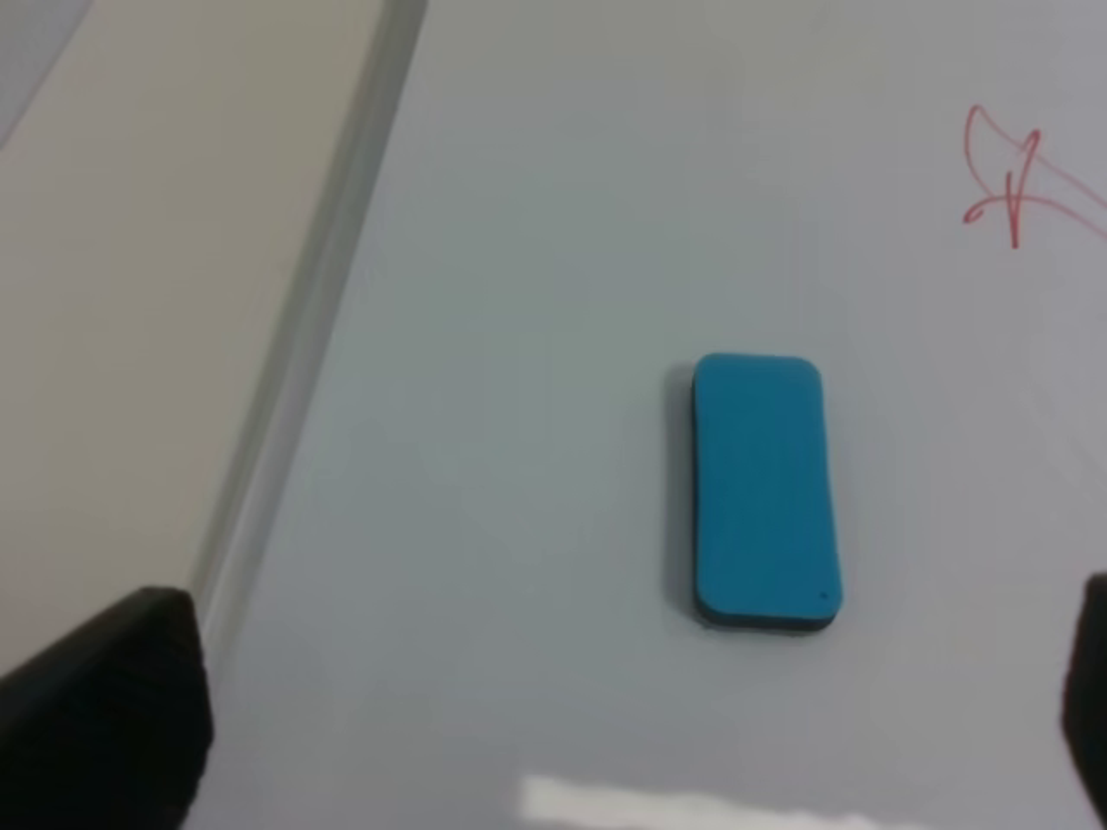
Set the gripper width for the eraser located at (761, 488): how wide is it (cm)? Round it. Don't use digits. five centimetres
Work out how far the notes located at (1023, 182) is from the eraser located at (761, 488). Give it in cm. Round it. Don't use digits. twenty-two centimetres
